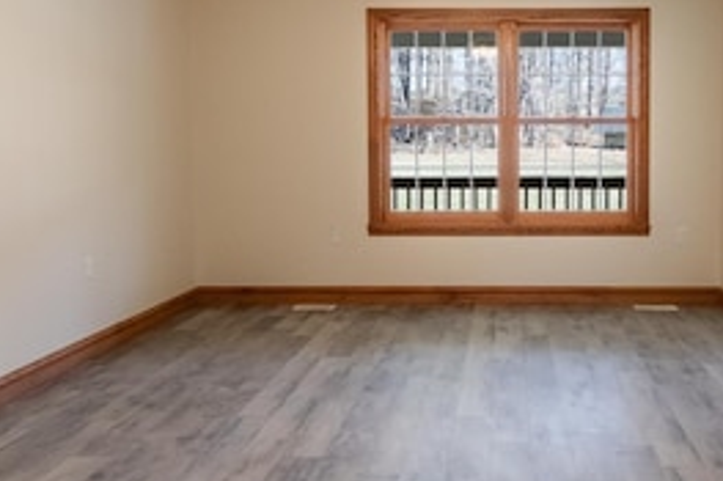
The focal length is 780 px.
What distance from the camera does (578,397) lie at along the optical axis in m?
3.73

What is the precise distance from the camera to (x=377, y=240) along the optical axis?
19.9 ft

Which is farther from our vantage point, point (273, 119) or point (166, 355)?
point (273, 119)

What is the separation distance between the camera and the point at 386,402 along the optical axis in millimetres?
3818

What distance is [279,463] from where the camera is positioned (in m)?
3.19

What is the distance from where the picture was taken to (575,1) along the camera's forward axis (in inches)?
218

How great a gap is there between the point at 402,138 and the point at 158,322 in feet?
7.19

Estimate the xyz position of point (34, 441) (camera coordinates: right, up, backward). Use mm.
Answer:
(-1306, -815, -3622)

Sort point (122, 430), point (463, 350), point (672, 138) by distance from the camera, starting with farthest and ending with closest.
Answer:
point (672, 138) > point (463, 350) > point (122, 430)

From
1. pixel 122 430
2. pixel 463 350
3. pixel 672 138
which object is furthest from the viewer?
pixel 672 138

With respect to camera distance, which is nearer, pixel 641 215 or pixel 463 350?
pixel 463 350

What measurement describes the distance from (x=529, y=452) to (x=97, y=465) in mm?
1666

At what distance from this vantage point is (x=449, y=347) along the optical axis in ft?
15.5

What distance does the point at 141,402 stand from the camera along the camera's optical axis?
405cm

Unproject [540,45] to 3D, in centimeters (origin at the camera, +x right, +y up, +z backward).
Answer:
(141, 152, -579)

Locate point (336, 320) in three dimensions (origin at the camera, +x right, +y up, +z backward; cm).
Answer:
(-12, -54, -558)

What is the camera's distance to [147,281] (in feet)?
18.5

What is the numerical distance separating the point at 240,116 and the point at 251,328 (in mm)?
1712

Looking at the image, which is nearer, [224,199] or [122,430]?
[122,430]

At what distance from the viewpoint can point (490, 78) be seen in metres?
5.91

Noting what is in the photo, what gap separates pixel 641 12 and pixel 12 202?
14.0 feet

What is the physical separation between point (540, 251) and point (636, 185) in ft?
2.96

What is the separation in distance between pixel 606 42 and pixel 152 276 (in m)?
3.72
